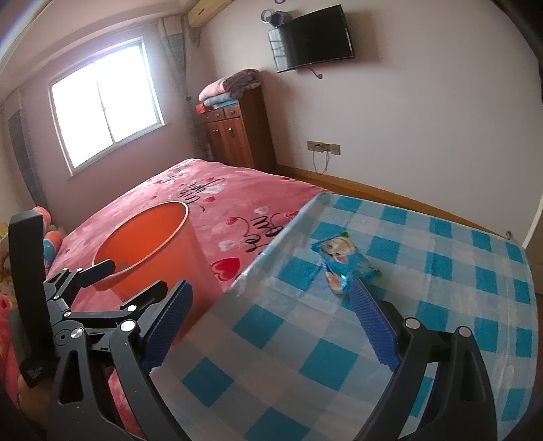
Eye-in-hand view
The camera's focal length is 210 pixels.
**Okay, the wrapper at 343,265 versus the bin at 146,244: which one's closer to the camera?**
The wrapper.

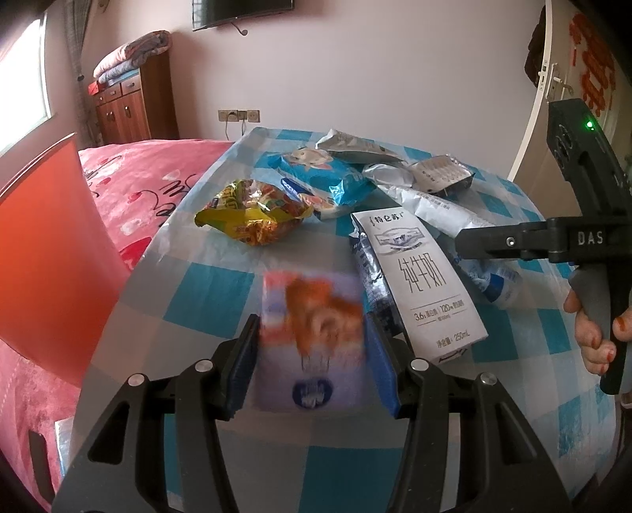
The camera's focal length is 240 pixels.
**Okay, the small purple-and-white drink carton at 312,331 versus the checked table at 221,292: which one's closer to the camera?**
The small purple-and-white drink carton.

